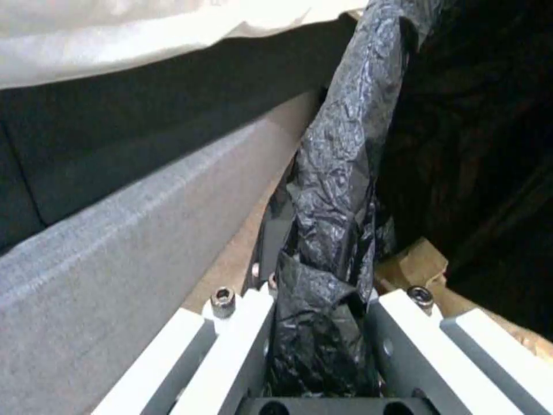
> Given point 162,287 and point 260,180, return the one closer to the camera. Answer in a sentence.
Point 162,287 is closer to the camera.
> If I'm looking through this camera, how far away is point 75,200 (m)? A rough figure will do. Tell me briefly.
0.28 m, roughly.
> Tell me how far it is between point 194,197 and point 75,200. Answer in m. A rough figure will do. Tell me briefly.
Around 0.15 m.
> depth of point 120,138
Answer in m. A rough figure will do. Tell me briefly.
Depth: 0.30 m.
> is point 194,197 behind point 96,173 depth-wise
Yes.
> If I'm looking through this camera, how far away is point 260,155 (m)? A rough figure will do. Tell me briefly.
0.56 m from the camera.
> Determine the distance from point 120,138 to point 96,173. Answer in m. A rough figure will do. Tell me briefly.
roughly 0.04 m
